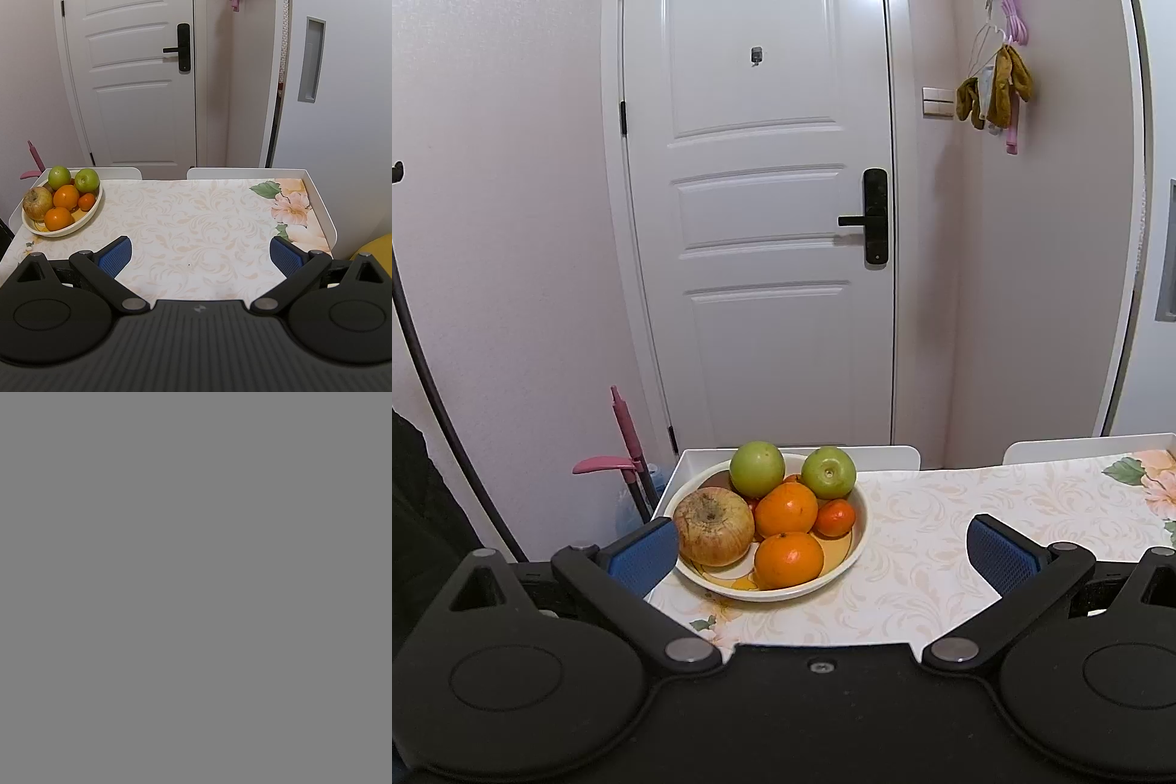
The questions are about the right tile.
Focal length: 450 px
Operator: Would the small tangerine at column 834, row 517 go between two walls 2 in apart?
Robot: yes
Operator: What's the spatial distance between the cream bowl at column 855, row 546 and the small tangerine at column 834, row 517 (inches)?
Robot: 1.4
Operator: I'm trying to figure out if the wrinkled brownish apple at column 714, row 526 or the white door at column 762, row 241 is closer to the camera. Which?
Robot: wrinkled brownish apple
